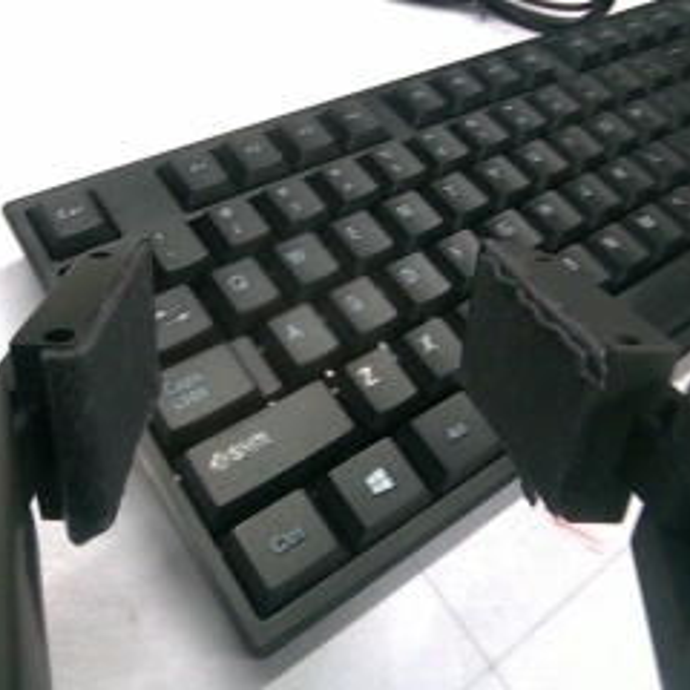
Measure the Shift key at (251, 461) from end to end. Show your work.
Actual span ≈ 3.8 cm
Edges: (194, 497), (341, 407)
Apparent span = √((341 − 194)² + (497 − 407)²) = 172 px
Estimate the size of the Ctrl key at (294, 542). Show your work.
Actual span ≈ 2.0 cm
Edges: (241, 579), (324, 522)
Apparent span = √((324 − 241)² + (579 − 522)²) = 101 px
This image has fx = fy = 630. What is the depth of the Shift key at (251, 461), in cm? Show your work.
Distance = focal length × actual span / apparent span = 630 × 3.8 / 172 = 13.9 cm
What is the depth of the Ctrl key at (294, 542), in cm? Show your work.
Distance = focal length × actual span / apparent span = 630 × 2.0 / 101 = 12.5 cm
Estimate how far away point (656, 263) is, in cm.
19.0
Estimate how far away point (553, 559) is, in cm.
14.9
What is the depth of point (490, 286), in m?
0.104
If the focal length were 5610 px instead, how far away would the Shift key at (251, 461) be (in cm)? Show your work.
Distance = focal length × actual span / apparent span = 5610 × 3.8 / 172 = 123.9 cm
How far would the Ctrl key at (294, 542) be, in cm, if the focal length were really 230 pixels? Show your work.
Distance = focal length × actual span / apparent span = 230 × 2.0 / 101 = 4.6 cm
